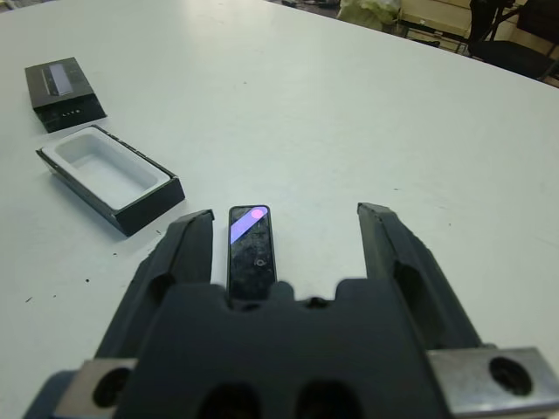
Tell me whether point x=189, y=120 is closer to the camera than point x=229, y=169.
No
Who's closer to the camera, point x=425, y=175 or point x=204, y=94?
point x=425, y=175
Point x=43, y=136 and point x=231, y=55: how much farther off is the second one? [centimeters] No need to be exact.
15
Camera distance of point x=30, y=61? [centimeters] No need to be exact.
34
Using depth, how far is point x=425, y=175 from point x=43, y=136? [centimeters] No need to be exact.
36
